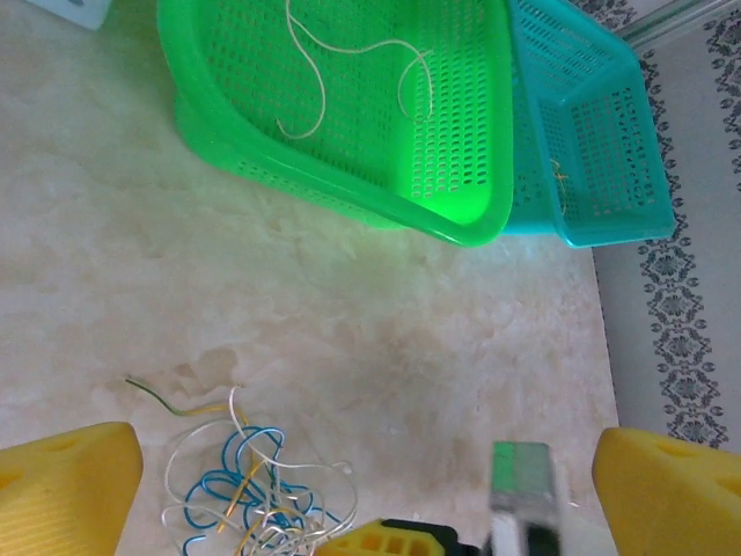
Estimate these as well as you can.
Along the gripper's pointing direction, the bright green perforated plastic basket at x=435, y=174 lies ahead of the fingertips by 12.7 in.
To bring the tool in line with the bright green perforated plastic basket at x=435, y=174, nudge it right.
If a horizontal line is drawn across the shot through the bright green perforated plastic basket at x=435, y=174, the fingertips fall below it.
